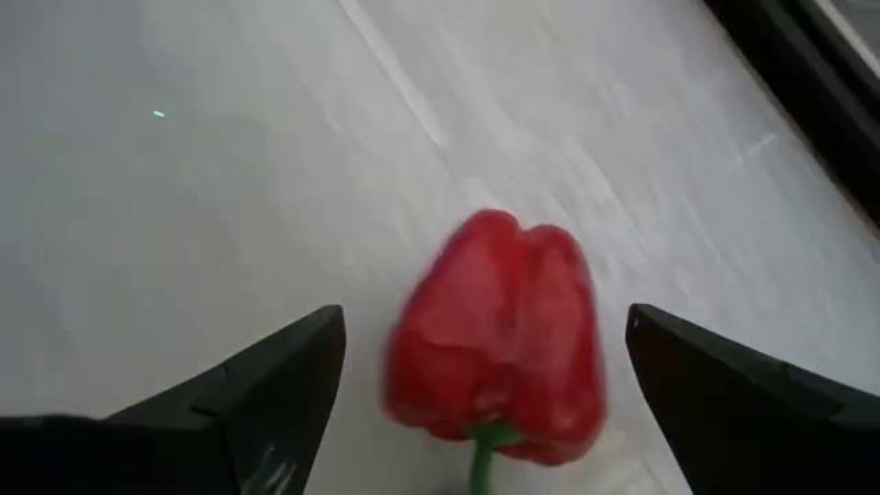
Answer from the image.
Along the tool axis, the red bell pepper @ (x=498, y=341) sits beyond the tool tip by 9 millimeters.
